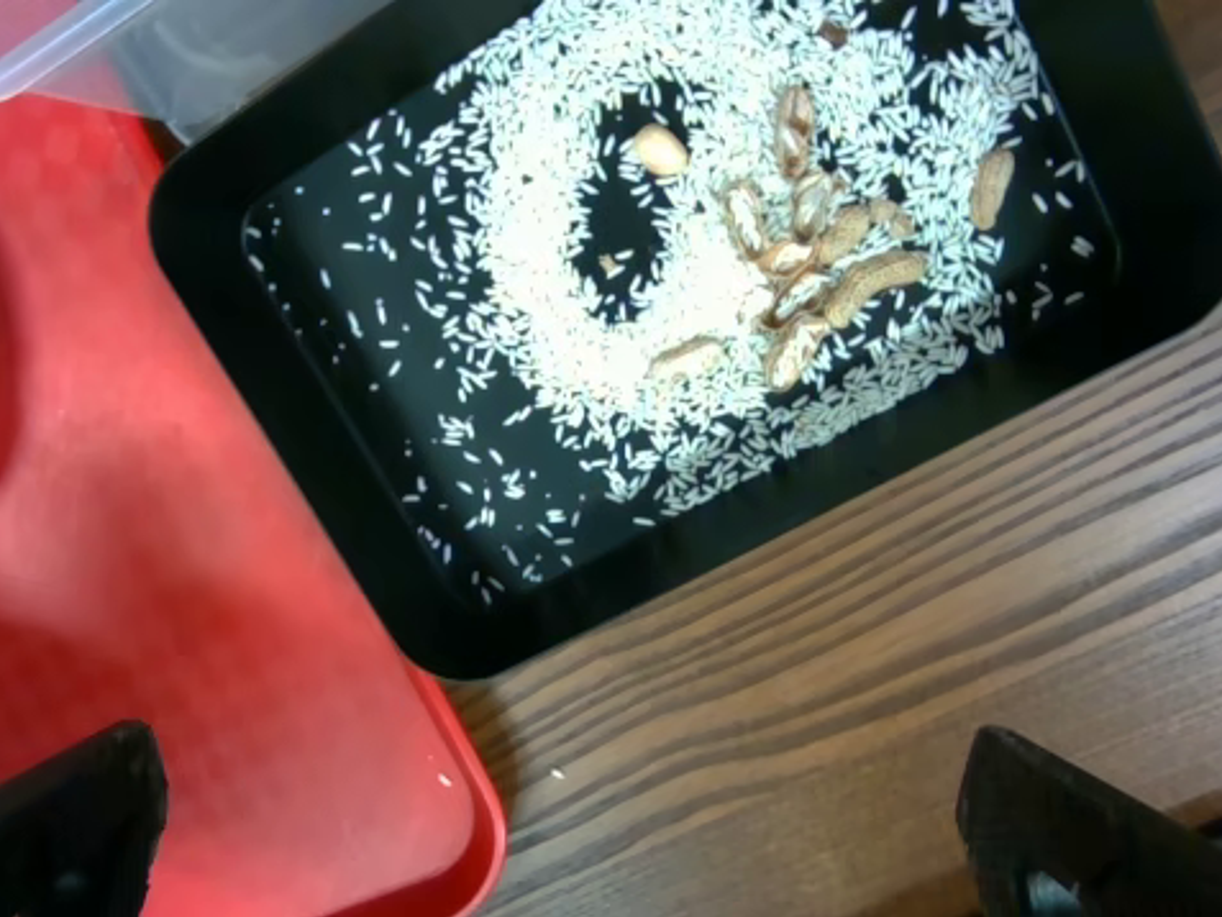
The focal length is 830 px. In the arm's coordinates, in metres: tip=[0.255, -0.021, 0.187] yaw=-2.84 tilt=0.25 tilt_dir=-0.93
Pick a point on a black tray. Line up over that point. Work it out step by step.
Black tray: pixel (1169, 208)
Where the gripper would land: (612, 454)
Error right in the image: about 0.158 m
Error up in the image: about 0.080 m
Image right, in the arm's axes = (cos(yaw), sin(yaw)) = (cos(-2.84), sin(-2.84)) = (-0.955, -0.297)
Image up, in the arm's axes = (-sin(yaw), cos(yaw)) = (0.297, -0.955)
Move = error right * image right + error up * image up = 0.158 * (-0.955, -0.297) + 0.080 * (0.297, -0.955) = (-0.127, -0.123) m
Target = tip + move = (0.255, -0.021) + (-0.127, -0.123) = (0.128, -0.144) m
Length of the move = sqrt((-0.127)^2 + (-0.123)^2) = 0.177 m
Lined up already (within 0.02 m)? 0.177 >= 0.02, so no
